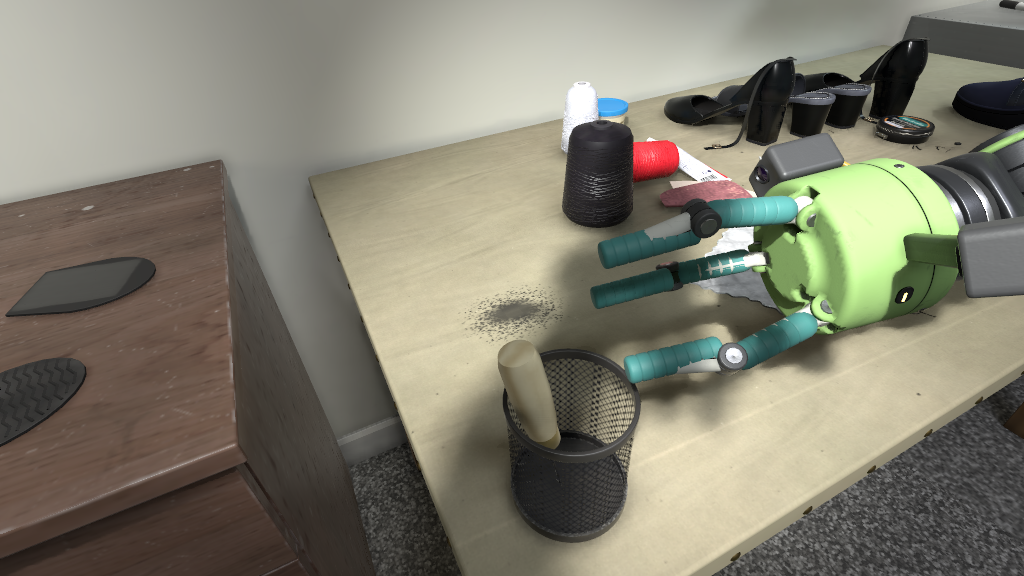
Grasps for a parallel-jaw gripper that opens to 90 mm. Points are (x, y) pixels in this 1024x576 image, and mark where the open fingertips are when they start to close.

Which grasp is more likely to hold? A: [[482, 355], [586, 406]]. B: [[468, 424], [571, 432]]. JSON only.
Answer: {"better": "A", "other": "misses"}

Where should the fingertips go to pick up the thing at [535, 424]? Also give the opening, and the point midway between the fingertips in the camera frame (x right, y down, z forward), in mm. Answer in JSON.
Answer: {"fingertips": [[485, 379], [566, 384]], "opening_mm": 48, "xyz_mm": [8, 55, 292]}

